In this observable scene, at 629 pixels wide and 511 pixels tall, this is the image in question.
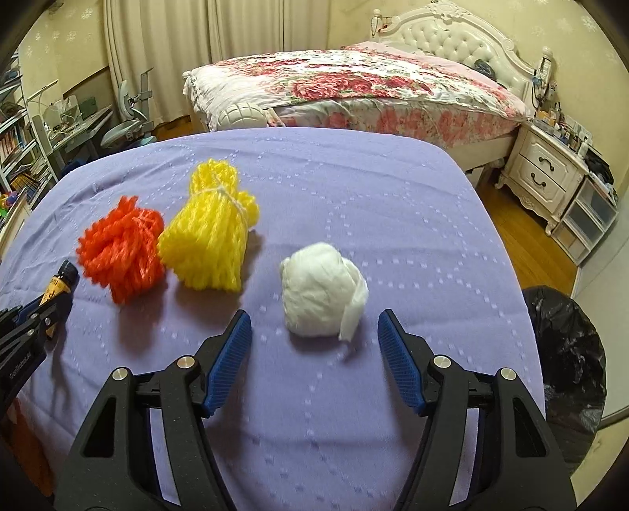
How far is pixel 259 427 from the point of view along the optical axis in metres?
0.087

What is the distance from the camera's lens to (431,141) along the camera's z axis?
679 mm

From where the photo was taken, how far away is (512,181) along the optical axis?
1152 millimetres

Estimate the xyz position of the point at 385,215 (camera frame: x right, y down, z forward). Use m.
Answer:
(0.051, -0.028, 0.171)

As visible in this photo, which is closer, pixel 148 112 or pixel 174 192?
pixel 174 192

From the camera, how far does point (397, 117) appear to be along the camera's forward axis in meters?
0.541

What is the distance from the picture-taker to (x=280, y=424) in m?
0.089

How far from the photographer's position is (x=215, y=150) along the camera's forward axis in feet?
0.806

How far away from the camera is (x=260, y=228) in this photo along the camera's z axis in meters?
0.164

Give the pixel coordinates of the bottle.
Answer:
(59,285)

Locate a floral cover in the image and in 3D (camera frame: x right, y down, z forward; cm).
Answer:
[354, 87], at (9.4, -40.0, 47.8)

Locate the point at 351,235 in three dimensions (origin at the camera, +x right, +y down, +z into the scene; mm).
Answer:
(24, -12, 159)

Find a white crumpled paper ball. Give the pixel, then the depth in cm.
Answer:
[320,295], 10.1 cm

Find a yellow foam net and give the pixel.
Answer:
(212, 236)

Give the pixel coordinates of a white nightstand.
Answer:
(547, 173)

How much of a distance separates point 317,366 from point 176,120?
2898 mm

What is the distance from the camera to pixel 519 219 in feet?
3.645

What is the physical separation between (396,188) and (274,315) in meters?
0.144

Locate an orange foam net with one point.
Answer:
[122,252]

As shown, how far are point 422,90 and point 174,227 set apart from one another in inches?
30.09

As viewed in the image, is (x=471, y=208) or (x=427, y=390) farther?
(x=471, y=208)

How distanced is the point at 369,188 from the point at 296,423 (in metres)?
0.174

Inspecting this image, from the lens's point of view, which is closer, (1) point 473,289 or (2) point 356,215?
(1) point 473,289
